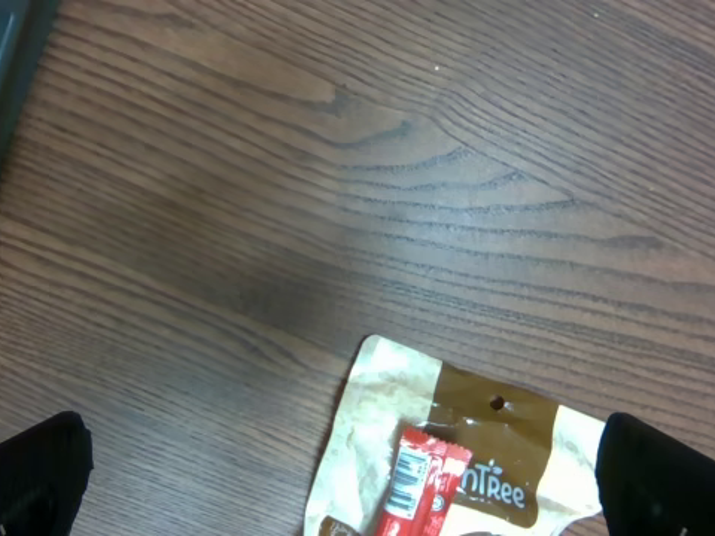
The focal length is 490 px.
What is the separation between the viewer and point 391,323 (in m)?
0.254

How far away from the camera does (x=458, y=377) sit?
260mm

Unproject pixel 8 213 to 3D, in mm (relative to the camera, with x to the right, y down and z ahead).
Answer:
(-173, -27, 230)

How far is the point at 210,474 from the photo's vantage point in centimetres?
25.7

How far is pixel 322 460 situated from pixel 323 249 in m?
0.115

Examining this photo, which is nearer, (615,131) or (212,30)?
(212,30)

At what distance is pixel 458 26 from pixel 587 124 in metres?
0.082

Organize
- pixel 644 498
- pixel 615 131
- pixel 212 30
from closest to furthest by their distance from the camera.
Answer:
pixel 644 498 < pixel 212 30 < pixel 615 131

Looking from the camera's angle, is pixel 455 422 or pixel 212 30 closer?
pixel 212 30

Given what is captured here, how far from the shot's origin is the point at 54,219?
0.233 meters

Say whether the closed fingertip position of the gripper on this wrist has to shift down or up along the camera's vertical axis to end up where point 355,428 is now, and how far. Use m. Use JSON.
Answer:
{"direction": "down", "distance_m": 0.052}

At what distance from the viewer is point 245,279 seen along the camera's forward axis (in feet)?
0.802

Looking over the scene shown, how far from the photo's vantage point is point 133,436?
25.1 centimetres

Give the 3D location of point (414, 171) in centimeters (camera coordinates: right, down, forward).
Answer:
(2.8, -4.8, 24.4)

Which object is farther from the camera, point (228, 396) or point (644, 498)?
point (228, 396)

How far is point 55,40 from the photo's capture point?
0.222 metres

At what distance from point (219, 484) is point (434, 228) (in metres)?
0.179

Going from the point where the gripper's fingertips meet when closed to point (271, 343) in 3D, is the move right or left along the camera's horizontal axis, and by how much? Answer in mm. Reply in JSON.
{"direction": "left", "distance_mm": 40}

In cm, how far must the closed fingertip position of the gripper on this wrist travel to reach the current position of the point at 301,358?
16.0

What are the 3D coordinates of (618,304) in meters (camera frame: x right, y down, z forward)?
(0.139, 0.020, 0.263)

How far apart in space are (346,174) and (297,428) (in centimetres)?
13.6

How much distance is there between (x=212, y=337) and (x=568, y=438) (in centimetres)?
19.7

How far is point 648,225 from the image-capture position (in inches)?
10.15

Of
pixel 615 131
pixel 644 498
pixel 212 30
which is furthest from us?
pixel 615 131

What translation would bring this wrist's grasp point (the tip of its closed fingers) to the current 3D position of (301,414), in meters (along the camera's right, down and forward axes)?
(-0.025, 0.044, 0.162)

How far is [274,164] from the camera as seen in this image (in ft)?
0.781

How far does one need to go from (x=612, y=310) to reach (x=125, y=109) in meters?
0.270
